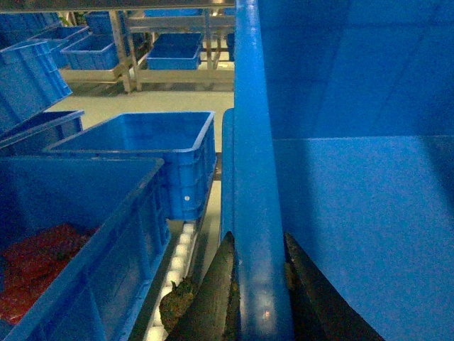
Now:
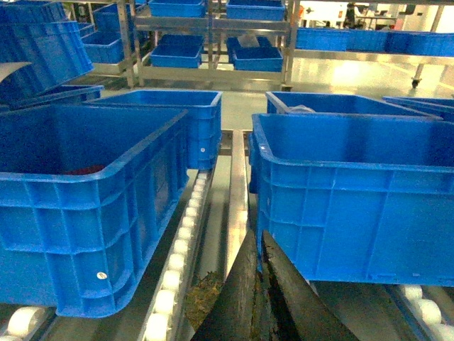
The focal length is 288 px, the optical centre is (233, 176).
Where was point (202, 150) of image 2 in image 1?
[186, 198]
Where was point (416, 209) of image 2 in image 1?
out of view
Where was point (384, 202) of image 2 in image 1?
out of view
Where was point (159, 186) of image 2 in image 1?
[115, 289]
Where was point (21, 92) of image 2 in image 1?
out of view
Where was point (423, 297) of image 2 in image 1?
out of view
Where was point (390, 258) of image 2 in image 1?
out of view
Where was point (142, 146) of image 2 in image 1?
[64, 284]
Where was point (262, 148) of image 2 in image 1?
hidden
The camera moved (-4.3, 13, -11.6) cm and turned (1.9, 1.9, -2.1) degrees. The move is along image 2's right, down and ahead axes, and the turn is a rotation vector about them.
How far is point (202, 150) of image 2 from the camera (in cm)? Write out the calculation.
Same point in image 1: (186, 198)
Lens distortion: small
With the camera's turn undone = (186, 198) rotated by (-1.9, -1.9, 2.1) degrees = (175, 206)
Shift in y = 206 − 150 = 56 px
Pixels from centre = 206 − 176 = 30 px
Depth = (focal length × move down − pixels from centre × move ahead) / shift = (288 × 13 − 30 × (-11.6)) / 56 = (3744 − (-348)) / 56 = 4092 / 56 = 73.1 cm
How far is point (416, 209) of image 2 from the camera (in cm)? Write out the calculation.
Same point in image 1: out of view, so can't triangulate
Depth by eye ≈ 32.5 cm
